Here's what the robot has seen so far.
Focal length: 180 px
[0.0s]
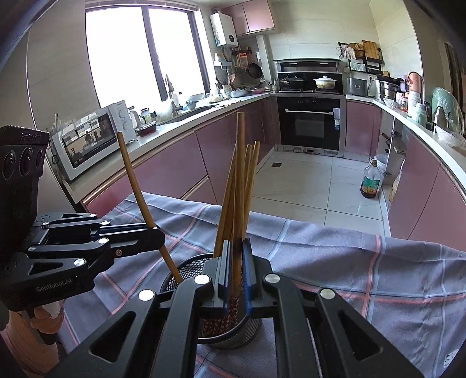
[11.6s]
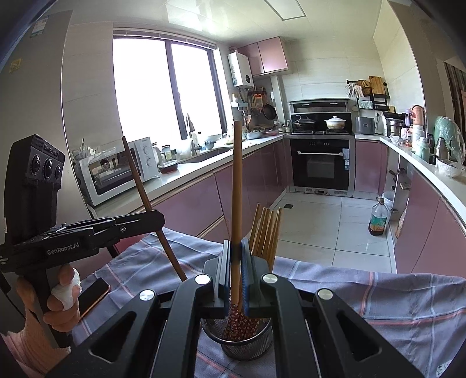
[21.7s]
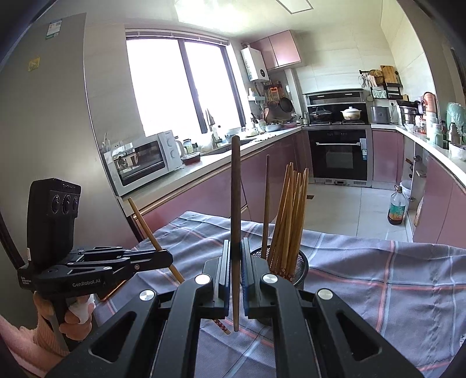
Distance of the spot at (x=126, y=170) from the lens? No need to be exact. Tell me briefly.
Around 32 inches.
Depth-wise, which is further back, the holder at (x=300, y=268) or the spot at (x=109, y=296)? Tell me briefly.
The spot at (x=109, y=296), I'd say.
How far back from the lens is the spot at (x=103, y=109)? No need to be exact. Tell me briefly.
About 35 inches.
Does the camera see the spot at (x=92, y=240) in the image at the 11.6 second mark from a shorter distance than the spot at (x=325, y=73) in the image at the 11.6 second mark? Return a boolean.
True
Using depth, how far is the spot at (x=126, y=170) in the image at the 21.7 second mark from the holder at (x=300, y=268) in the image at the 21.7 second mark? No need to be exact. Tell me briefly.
Approximately 36 inches.
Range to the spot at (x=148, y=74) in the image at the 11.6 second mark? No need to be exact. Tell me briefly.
That's 48 inches.
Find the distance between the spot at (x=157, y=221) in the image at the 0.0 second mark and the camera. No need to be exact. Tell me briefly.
15 inches from the camera.
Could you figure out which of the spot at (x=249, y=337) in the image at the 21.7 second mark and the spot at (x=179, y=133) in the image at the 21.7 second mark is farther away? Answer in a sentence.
The spot at (x=179, y=133) in the image at the 21.7 second mark is the farther one.
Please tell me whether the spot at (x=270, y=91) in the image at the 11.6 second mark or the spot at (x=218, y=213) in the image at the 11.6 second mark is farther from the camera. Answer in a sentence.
I think the spot at (x=270, y=91) in the image at the 11.6 second mark.
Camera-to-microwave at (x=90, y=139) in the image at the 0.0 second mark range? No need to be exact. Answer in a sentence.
The microwave at (x=90, y=139) in the image at the 0.0 second mark sits about 24 inches away.
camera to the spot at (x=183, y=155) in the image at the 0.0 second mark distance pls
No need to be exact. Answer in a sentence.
The camera is 37 inches from the spot at (x=183, y=155) in the image at the 0.0 second mark.
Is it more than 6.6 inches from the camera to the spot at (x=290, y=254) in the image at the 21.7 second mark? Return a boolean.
True
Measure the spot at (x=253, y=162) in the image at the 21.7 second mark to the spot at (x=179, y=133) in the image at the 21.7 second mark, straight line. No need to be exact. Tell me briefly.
I'd say 31 inches.
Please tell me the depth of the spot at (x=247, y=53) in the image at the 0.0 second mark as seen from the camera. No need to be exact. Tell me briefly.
Close to 76 inches.
